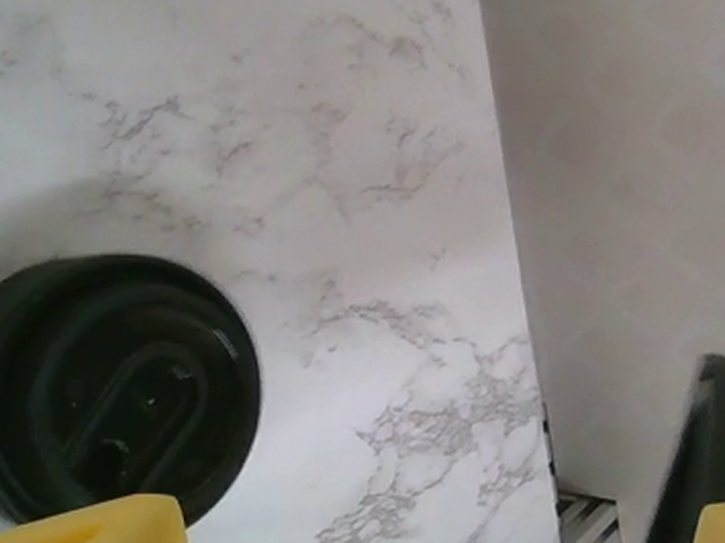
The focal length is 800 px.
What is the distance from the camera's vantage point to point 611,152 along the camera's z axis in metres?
0.471

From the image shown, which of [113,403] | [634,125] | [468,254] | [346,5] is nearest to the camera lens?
[113,403]

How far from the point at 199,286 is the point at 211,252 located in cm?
4.8

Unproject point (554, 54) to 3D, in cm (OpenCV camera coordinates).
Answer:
(11.7, -13.2, 48.0)

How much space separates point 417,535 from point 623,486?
0.204m

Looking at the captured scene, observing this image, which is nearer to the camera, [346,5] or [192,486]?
[192,486]

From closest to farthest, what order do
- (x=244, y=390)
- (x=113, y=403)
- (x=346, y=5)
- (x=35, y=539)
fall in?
(x=35, y=539)
(x=113, y=403)
(x=244, y=390)
(x=346, y=5)

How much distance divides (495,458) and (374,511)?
3.74 inches

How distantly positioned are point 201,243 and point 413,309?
0.122 metres

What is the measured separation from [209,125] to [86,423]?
0.421 feet

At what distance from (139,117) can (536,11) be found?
28.5cm

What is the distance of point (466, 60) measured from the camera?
0.419 m

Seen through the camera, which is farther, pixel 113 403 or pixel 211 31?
pixel 211 31

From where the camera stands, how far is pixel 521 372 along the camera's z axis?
45.5cm

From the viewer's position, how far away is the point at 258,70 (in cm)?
32.4

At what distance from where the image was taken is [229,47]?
31.5cm

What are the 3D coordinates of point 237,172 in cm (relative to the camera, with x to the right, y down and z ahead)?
(-4.8, -3.8, 31.6)

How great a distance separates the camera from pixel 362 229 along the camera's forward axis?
365 millimetres

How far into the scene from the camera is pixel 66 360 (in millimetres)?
223

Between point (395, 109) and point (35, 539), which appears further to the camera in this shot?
point (395, 109)

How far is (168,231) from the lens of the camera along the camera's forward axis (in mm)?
295

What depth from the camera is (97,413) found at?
0.749ft

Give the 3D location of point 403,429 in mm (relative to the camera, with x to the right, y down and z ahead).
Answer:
(20, 76, 382)
